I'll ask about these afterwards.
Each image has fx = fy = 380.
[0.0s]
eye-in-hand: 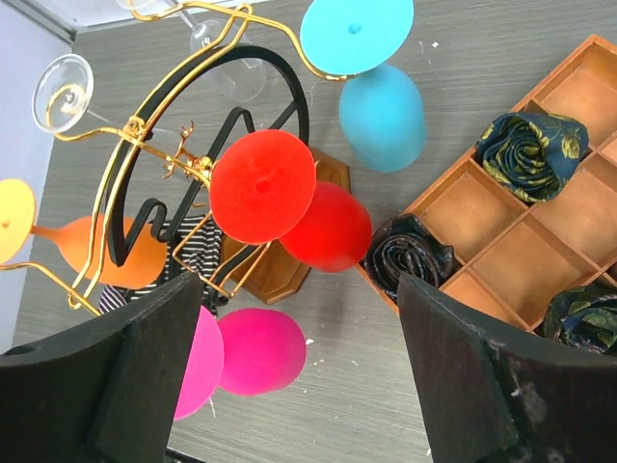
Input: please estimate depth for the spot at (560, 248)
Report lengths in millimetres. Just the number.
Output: 393
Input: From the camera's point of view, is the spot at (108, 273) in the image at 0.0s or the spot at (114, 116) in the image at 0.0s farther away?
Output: spot at (114, 116) in the image at 0.0s
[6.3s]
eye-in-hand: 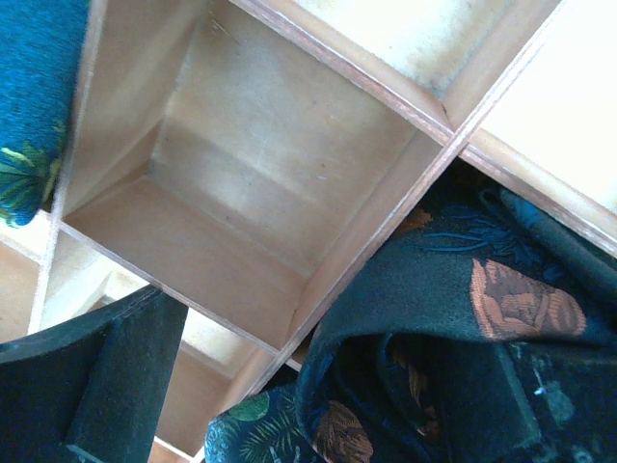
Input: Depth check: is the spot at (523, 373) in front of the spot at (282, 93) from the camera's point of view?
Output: Yes.
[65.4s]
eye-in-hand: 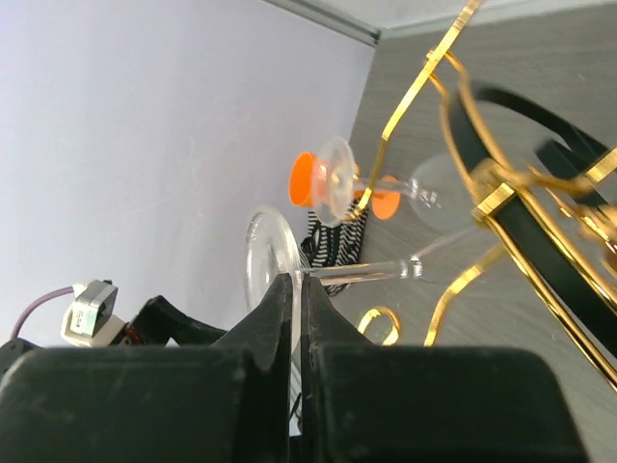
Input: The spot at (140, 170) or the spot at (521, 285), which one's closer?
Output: spot at (521, 285)
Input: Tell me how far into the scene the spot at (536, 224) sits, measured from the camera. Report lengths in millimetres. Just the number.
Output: 120
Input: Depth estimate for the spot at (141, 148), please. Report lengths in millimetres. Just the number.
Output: 698
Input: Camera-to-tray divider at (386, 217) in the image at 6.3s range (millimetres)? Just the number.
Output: 92
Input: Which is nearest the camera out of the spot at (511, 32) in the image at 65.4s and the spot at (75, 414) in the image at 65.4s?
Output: spot at (75, 414) in the image at 65.4s
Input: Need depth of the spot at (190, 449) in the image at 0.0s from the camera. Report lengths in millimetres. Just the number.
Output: 533
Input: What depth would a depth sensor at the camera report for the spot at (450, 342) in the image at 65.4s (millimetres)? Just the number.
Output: 494
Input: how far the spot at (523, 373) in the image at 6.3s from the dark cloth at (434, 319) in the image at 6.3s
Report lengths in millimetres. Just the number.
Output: 19
